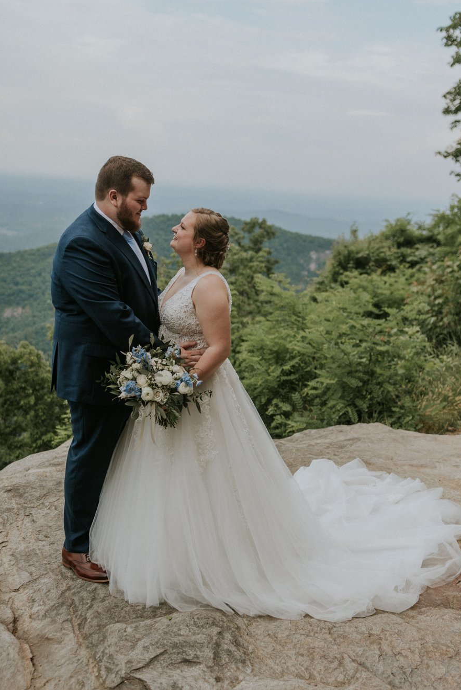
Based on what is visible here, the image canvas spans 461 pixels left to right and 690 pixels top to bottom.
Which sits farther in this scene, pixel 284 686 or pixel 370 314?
pixel 370 314

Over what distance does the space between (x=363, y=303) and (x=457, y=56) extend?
9758 millimetres

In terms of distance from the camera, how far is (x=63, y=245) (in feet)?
10.5

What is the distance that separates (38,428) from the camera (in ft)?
74.0

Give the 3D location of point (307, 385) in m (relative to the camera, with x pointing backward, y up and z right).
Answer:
(-7.61, -0.55, 1.05)

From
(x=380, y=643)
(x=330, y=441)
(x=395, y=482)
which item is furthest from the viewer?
(x=330, y=441)

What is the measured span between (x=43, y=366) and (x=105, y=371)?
20.3 metres

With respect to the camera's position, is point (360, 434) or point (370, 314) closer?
point (360, 434)

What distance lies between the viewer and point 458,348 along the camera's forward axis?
9710mm

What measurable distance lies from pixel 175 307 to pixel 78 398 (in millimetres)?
778

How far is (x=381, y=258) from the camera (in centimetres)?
1523

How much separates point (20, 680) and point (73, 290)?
192 cm

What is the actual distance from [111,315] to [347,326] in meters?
4.33

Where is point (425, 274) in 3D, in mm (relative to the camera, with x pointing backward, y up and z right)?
(-12078, 1523, 4187)

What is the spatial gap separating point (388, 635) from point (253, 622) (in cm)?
71

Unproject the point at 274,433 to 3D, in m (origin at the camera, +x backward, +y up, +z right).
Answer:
(-7.62, -1.20, 0.59)

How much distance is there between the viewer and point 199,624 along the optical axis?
9.50ft

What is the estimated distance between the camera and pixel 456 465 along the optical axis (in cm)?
544

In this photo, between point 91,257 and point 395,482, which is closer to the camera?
point 91,257

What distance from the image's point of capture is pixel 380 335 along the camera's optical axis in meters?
7.29

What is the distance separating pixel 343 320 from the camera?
724cm

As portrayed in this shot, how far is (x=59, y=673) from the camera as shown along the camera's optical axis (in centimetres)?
259

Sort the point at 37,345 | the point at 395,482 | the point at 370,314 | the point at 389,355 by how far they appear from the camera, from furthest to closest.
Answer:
1. the point at 37,345
2. the point at 370,314
3. the point at 389,355
4. the point at 395,482
